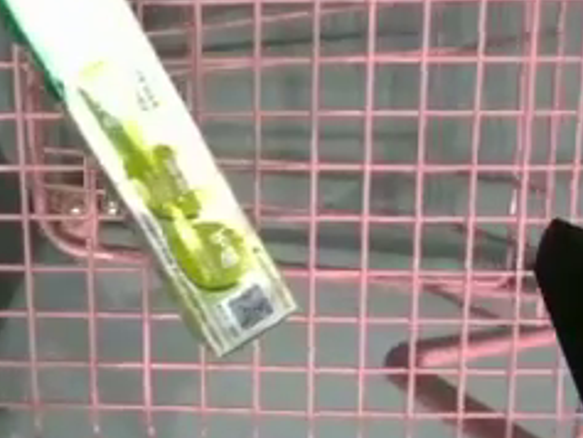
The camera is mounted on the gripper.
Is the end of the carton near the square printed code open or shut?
Shut

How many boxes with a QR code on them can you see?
There is one box with a QR code.

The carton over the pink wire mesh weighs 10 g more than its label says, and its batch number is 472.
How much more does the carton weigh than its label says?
The carton weighs 10 g more than its label says.

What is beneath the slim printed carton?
A pink wire grid

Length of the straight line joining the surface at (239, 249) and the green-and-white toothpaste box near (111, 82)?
3.1in.

